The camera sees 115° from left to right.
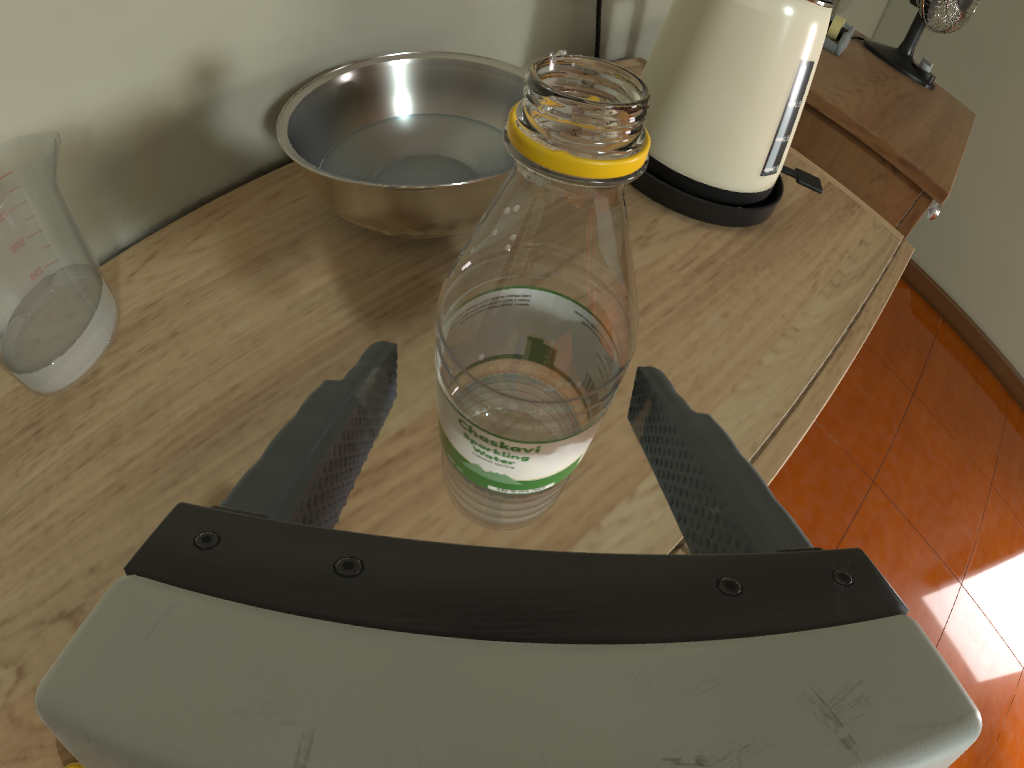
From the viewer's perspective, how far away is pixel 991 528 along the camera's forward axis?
1.136 m

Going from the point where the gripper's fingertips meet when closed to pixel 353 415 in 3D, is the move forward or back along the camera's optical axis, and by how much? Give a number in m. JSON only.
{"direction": "back", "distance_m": 0.066}

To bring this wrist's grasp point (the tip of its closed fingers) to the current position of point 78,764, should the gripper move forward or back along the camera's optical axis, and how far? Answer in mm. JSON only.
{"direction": "back", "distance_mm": 67}

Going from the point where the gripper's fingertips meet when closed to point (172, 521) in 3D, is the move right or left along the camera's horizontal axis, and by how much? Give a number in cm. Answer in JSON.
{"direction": "left", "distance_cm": 5.8}

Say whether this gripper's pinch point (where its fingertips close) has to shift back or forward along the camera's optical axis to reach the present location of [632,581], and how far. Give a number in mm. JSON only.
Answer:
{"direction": "back", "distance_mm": 136}

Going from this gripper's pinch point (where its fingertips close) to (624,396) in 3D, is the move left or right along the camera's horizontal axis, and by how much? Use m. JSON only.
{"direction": "right", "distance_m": 0.067}

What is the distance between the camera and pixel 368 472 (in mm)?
263

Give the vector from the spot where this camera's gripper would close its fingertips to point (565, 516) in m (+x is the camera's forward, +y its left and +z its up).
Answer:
(0.054, -0.027, -0.071)

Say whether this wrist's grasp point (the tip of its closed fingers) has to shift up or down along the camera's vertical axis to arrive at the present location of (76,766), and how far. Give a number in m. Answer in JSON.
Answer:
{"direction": "down", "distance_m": 0.197}

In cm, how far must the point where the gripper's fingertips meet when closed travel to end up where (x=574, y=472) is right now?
9.0

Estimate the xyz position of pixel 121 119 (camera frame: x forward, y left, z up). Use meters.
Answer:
(0.271, 0.295, 0.200)

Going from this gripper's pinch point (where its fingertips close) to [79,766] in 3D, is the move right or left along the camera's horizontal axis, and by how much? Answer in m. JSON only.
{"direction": "left", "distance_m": 0.223}

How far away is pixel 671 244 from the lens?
38.5cm

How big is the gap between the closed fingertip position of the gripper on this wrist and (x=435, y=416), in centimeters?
9.1

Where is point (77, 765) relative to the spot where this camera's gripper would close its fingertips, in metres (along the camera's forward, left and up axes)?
(-0.068, 0.224, -0.197)

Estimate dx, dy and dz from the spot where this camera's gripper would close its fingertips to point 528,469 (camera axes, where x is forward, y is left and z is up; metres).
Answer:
(-0.030, -0.004, -0.031)

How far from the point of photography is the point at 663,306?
34.8 cm
